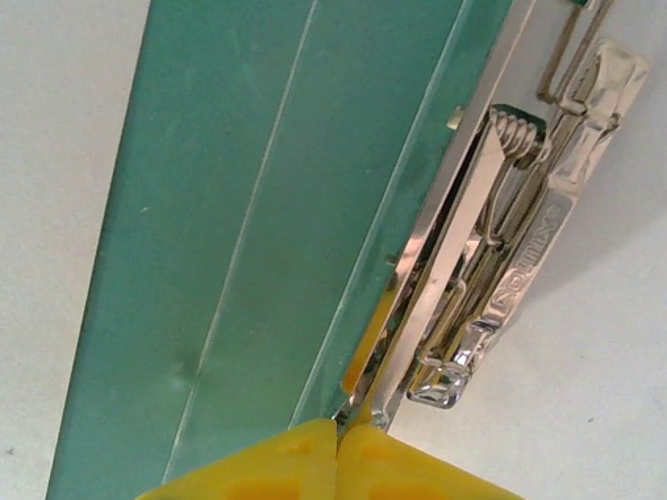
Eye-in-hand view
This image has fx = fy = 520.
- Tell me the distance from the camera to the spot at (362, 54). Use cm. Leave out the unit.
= 6.8
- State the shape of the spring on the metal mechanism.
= The spring is wound into a coil.
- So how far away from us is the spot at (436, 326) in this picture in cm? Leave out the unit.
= 9.0
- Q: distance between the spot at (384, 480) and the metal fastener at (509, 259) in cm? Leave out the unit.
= 4.0
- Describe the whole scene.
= A green folder-like object with a shiny metal clip mechanism along one edge lies on a pale, plain surface. Two yellow gripper fingers reach in from the bottom of the view, with their tips close to the metal part.
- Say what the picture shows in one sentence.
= The picture shows a close view of a green folder-like object with a metal clip mechanism, with yellow gripper fingers at the bottom edge.
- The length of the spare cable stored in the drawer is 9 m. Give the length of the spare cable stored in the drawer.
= The spare cable stored in the drawer is 9 m long.
